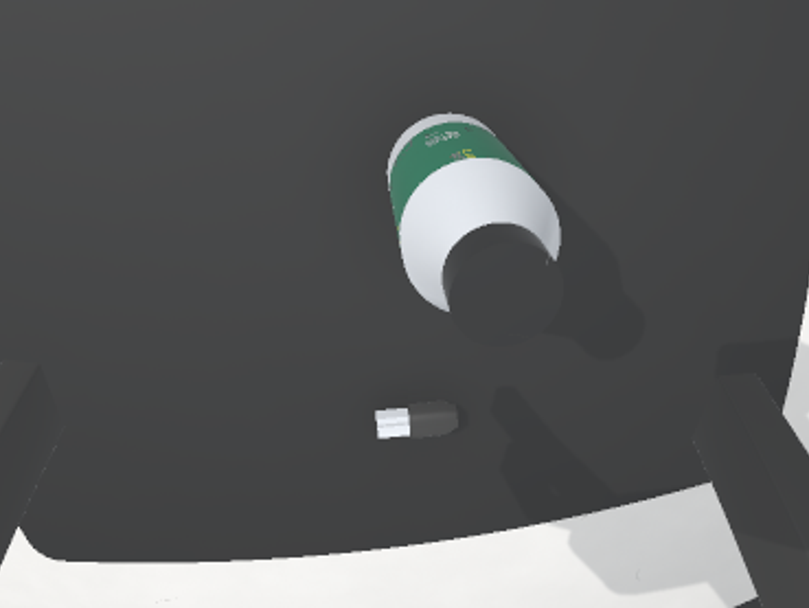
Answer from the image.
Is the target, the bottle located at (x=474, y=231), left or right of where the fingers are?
Right!
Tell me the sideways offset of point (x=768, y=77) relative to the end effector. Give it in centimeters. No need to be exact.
Should be 17cm to the right.
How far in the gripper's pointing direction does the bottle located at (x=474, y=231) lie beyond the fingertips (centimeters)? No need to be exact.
Approx. 8cm.
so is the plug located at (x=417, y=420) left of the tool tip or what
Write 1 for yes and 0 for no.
0
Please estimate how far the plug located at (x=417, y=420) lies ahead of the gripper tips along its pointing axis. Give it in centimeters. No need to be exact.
14cm.
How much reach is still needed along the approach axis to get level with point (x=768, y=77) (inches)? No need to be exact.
7in along the approach axis.
